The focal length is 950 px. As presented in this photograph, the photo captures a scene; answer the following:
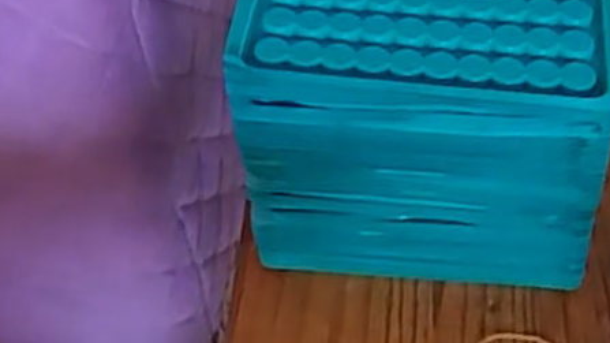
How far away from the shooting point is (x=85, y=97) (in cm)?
36.4

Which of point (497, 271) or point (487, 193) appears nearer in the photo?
point (487, 193)

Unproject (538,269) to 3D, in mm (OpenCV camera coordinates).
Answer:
(91, 38, 366)

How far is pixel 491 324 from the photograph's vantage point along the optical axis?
0.375 m

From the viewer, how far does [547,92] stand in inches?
11.80

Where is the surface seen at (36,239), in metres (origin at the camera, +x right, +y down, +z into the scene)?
(-0.114, 0.029, 0.417)

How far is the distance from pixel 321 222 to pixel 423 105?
0.258 feet

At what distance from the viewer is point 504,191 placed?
0.332 meters

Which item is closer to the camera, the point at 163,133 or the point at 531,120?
the point at 531,120

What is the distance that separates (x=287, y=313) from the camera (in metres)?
0.394

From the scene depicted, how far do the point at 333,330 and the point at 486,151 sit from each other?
10.8 cm

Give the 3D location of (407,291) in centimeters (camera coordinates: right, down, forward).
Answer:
(4.2, 4.9, 39.2)

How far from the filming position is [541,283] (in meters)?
0.377

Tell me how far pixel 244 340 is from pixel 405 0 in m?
0.150

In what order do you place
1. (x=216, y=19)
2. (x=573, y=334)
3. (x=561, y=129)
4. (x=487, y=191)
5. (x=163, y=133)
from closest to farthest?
(x=561, y=129), (x=487, y=191), (x=573, y=334), (x=163, y=133), (x=216, y=19)

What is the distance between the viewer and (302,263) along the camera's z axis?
1.282ft

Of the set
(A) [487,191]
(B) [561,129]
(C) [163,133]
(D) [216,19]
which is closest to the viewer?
(B) [561,129]

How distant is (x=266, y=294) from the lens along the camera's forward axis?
0.398 metres

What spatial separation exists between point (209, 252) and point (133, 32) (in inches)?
6.14

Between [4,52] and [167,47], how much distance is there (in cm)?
6.6

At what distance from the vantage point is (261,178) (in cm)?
35.2

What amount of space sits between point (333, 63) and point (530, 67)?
65mm
